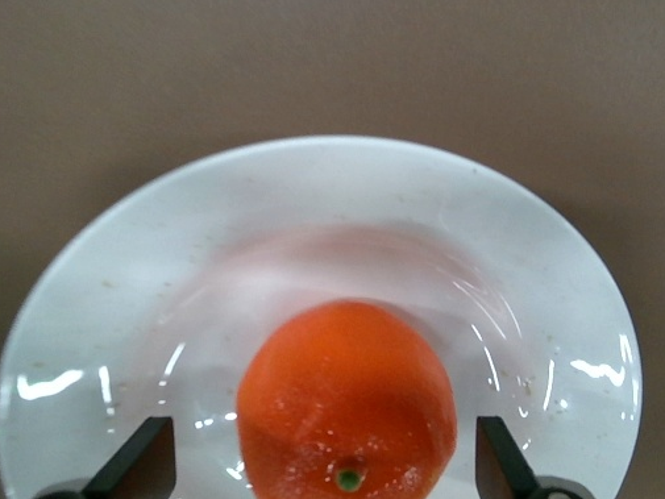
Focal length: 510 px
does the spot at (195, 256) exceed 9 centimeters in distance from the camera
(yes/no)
Yes.
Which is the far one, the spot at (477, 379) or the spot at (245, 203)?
The spot at (477, 379), by depth.
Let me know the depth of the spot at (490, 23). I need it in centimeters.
16.8 centimeters, roughly.
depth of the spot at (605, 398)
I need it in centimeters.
About 18.0 centimeters.
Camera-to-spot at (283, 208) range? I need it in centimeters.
Its depth is about 16.7 centimeters.
